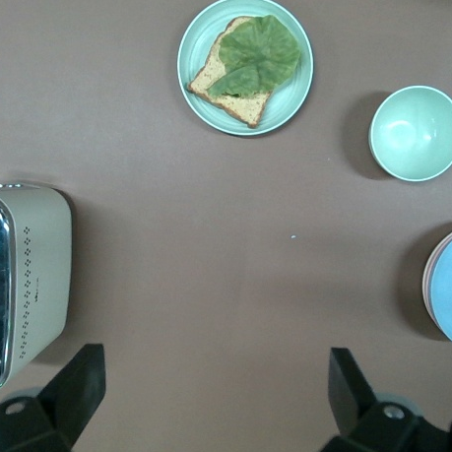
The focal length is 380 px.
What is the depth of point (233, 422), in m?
0.641
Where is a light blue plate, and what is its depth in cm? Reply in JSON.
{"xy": [209, 25], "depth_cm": 56.4}
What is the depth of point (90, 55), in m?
0.574
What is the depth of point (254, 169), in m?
0.597
